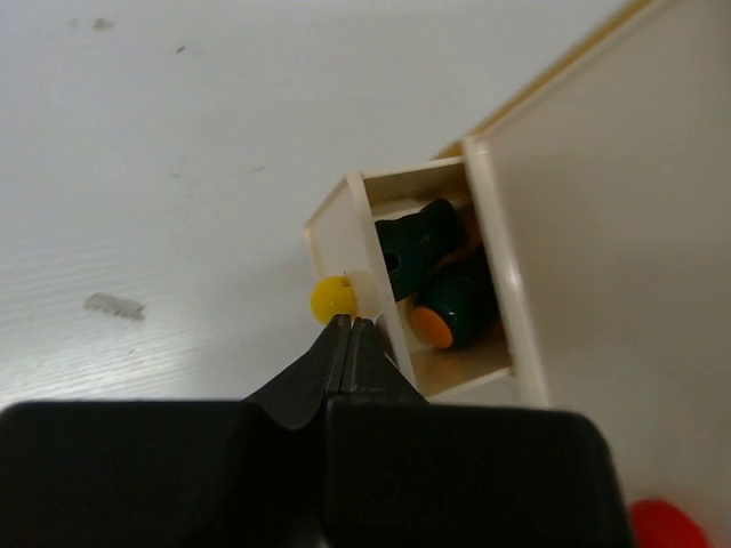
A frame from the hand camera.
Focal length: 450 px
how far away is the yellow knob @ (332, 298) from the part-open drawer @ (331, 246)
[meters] 0.023
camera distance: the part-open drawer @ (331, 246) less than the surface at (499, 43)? Yes.
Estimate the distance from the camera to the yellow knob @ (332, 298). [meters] 0.157
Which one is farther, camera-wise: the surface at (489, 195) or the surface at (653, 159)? surface at (489, 195)
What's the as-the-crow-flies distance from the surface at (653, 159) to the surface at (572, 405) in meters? 0.070
